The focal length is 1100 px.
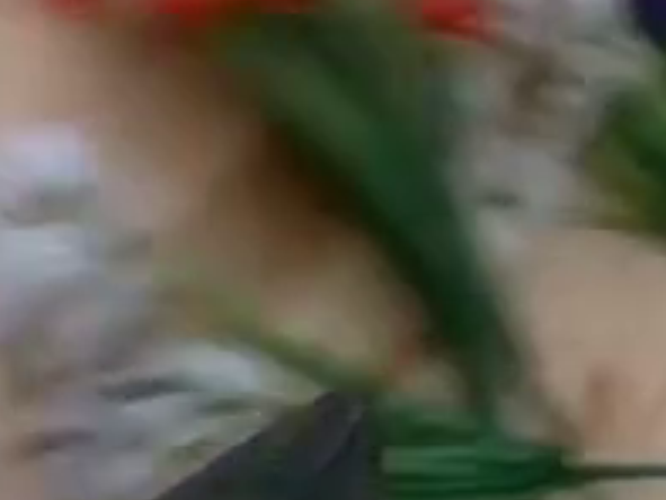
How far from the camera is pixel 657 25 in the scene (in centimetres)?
45.5

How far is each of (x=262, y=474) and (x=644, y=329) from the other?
35.6cm

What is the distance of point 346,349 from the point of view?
34.3 centimetres

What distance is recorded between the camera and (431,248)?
357 mm

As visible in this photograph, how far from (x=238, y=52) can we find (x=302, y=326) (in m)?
0.090

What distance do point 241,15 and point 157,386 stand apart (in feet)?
0.353

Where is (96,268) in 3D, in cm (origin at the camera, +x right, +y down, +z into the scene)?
(-6.2, 0.5, 31.1)

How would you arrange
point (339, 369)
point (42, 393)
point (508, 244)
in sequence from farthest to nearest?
point (508, 244)
point (339, 369)
point (42, 393)

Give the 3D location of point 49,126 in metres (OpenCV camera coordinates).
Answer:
(-0.076, -0.034, 0.320)

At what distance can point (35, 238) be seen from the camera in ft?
1.003

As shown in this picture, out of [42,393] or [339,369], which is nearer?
[42,393]

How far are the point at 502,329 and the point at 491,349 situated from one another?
13 mm

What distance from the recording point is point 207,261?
330mm

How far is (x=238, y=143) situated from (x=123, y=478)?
0.109m

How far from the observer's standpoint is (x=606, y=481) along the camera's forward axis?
0.378 meters

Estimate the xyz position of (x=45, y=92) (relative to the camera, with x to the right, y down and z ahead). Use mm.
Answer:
(-77, -44, 323)

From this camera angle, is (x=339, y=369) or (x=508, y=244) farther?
(x=508, y=244)

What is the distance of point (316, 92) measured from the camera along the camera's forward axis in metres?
0.335

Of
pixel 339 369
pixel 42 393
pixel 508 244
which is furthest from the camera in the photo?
pixel 508 244

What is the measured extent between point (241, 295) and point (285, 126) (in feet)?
0.203

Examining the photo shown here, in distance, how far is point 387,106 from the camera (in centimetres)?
33.9

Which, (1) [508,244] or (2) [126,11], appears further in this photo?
(1) [508,244]

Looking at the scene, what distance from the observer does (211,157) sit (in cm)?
34.3
